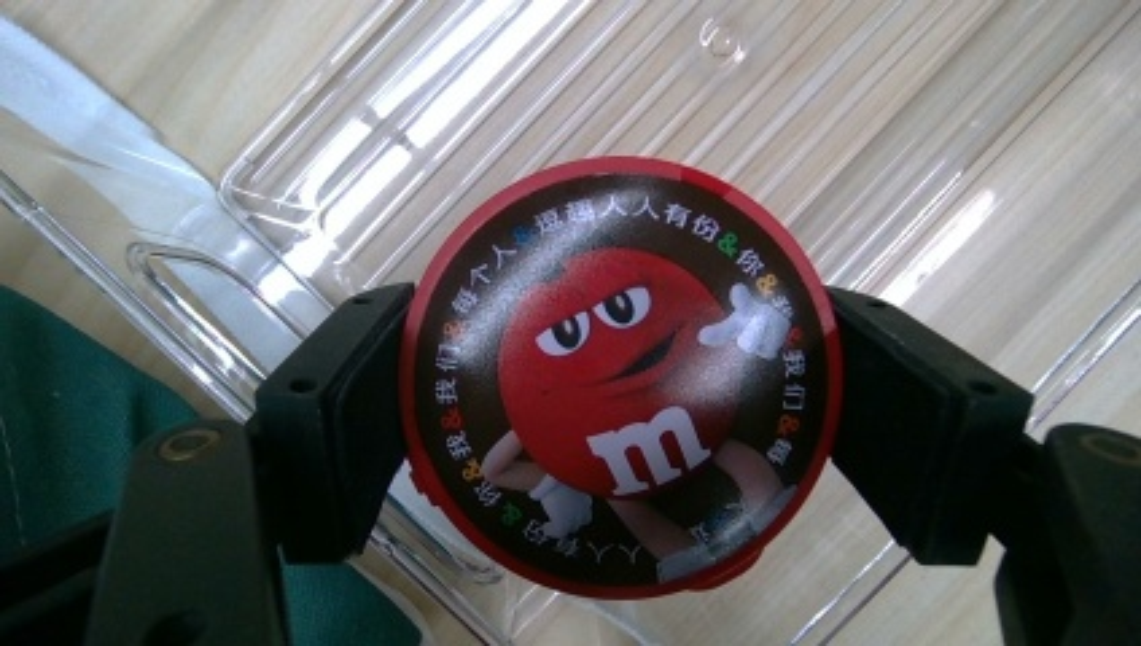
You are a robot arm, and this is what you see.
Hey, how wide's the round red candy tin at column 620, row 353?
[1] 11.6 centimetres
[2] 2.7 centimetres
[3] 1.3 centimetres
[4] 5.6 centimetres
4
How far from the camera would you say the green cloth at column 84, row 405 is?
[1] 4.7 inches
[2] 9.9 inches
1
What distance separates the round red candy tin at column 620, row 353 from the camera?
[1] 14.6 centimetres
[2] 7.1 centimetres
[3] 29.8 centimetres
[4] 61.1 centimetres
2
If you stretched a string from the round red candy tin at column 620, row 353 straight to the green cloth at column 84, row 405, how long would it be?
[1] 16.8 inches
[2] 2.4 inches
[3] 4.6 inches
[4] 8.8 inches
3
